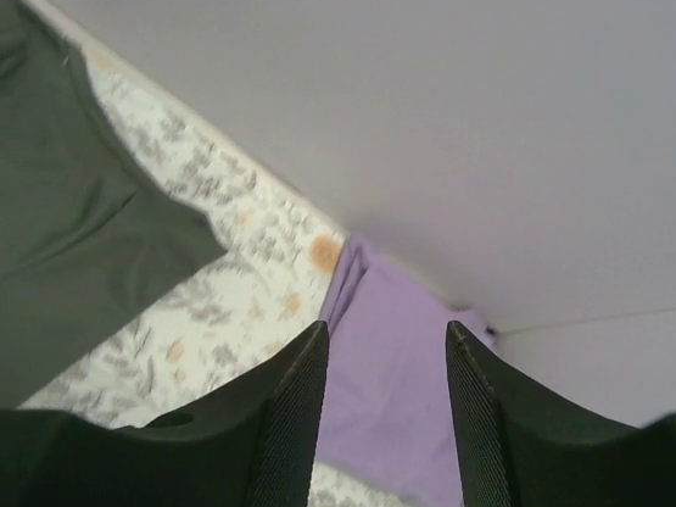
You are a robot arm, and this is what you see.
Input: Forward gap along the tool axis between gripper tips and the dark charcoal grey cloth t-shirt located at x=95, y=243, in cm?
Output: 16.2 cm
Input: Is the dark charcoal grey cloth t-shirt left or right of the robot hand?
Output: left
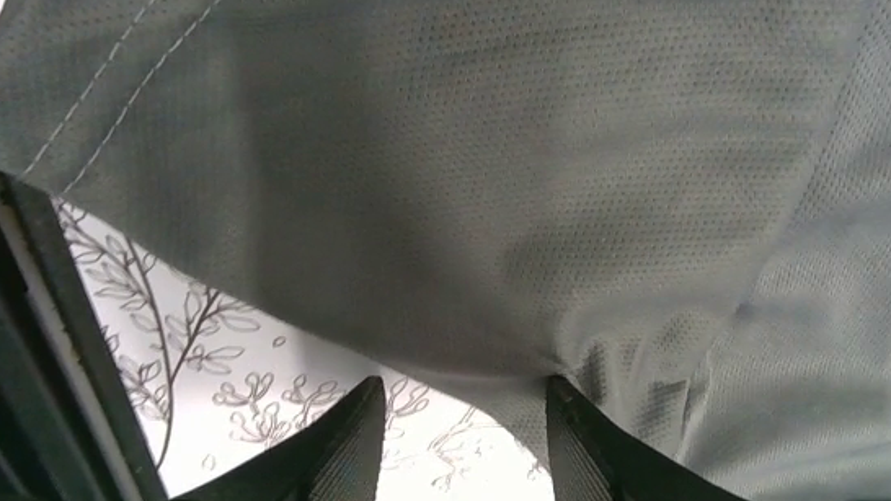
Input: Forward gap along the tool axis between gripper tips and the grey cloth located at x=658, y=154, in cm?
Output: 1.5 cm
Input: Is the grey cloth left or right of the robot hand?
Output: right
